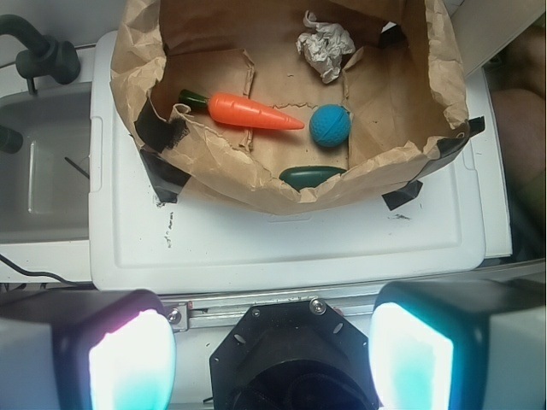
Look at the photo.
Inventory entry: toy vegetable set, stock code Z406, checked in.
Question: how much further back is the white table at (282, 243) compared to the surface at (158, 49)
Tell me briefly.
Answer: Around 0.091 meters, I think.

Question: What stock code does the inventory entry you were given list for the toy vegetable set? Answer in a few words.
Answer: Stock code Z406

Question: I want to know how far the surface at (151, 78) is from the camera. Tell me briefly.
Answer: 0.177 meters from the camera.

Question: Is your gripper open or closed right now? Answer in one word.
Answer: Open

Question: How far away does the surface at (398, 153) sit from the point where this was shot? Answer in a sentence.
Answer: The surface at (398, 153) sits about 0.159 meters away.

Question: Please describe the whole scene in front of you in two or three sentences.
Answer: An open brown paper bag with black tape on its edges rests on a white plastic surface. Inside it are an orange carrot, a blue ball, a dark green oblong object and a crumpled piece of pale material. A grey sink with a dark tap is on the left, and my gripper's two glowing fingers are at the bottom.

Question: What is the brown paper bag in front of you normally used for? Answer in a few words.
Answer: Carrying or holding items

